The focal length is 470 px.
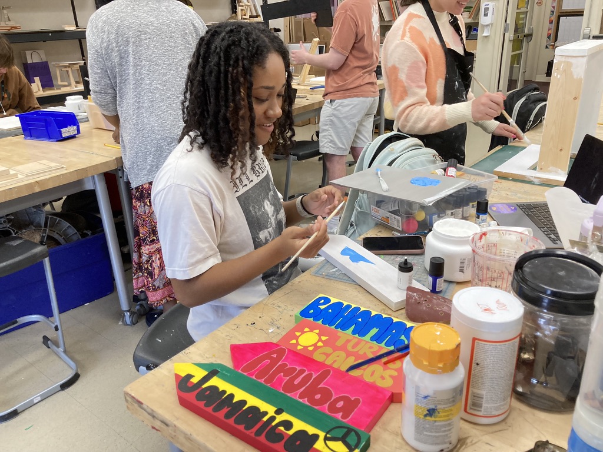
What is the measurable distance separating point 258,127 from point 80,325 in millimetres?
1580

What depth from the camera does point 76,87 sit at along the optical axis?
13.8 feet

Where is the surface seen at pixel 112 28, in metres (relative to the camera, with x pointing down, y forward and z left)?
(-0.73, 1.71, 0.69)

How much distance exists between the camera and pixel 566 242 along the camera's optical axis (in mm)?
907

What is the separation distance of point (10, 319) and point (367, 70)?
2.26m

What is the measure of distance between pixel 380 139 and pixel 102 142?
4.48 feet

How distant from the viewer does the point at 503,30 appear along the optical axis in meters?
3.99

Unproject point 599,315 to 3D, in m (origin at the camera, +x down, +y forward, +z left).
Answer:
(0.08, 0.43, -0.27)

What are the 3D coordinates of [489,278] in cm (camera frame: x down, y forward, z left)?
(10, 85, -34)

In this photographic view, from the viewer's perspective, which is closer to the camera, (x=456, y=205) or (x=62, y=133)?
(x=456, y=205)

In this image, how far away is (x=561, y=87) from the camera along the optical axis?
1489mm

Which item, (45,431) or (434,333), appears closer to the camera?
(434,333)

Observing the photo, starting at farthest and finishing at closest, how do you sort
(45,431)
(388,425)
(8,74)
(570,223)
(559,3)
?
(559,3), (8,74), (45,431), (570,223), (388,425)

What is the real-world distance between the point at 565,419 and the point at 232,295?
2.26ft

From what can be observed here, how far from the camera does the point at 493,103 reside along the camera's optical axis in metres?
1.44

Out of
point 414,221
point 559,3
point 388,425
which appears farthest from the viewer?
point 559,3

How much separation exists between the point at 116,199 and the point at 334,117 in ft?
4.63

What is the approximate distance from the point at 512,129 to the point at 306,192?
6.87 ft

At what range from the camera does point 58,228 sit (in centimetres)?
227

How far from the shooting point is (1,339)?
2053 millimetres

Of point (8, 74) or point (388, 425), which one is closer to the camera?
point (388, 425)

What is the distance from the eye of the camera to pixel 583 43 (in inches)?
61.3

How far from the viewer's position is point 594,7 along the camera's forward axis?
2.93 m
